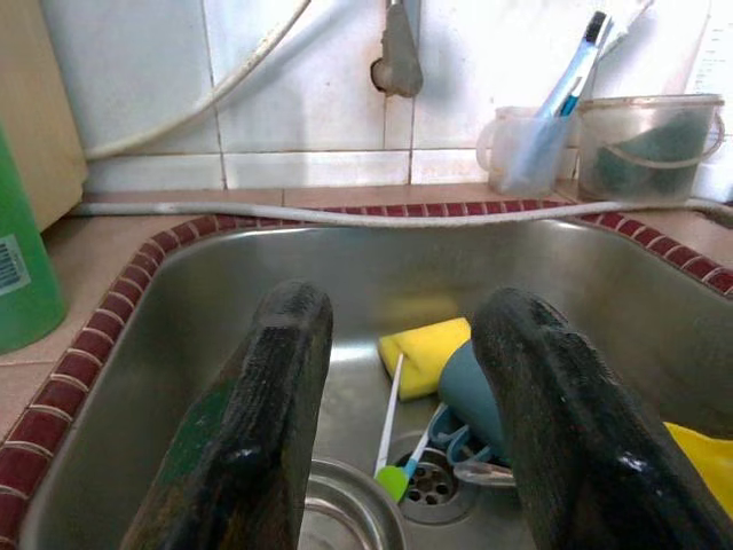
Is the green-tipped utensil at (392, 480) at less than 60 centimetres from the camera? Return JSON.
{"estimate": true}
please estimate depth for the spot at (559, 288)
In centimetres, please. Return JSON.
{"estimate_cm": 44.7}
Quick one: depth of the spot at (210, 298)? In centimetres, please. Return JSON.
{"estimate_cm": 37.8}
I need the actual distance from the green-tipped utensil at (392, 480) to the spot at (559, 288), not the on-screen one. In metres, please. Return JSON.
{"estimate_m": 0.242}
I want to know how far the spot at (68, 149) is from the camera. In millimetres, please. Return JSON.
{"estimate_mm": 361}
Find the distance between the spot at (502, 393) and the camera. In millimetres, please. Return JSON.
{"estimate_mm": 91}
